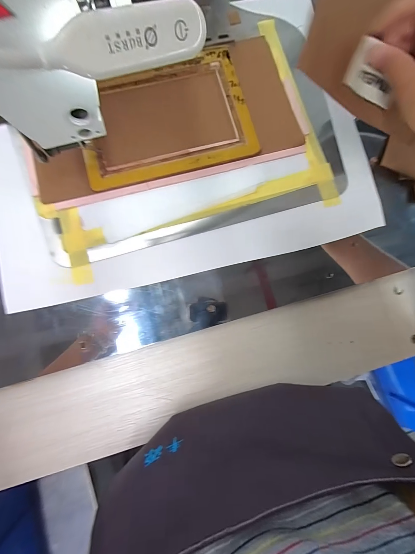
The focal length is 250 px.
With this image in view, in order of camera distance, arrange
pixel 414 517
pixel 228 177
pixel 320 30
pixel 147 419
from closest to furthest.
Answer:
pixel 414 517
pixel 320 30
pixel 147 419
pixel 228 177

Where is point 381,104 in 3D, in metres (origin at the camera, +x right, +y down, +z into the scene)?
(0.181, -0.180, 0.258)

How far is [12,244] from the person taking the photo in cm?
32.7

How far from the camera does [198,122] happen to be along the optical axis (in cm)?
34.2

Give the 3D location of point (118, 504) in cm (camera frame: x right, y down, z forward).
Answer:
(-7.4, 18.9, 20.7)

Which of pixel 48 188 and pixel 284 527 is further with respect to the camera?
pixel 48 188

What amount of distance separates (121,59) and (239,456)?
31.9cm

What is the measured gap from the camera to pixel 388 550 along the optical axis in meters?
0.151

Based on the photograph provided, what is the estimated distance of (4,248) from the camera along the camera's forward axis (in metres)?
0.317

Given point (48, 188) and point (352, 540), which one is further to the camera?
point (48, 188)

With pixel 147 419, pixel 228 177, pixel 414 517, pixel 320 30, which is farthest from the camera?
pixel 228 177

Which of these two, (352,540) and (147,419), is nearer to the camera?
(352,540)

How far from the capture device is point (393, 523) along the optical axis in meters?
0.160

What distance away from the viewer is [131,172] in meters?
0.328

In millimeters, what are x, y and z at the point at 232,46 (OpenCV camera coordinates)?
(37, -331, 356)

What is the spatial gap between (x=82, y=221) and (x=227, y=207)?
0.620 feet

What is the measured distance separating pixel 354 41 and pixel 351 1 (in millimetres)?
27

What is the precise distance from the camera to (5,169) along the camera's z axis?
13.13 inches

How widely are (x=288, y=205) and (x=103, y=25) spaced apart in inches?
10.42

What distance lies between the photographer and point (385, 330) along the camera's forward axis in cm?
33.7

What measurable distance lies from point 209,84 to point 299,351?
389 millimetres

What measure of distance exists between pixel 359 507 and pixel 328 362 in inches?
6.80

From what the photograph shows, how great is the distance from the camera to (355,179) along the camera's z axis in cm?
33.9
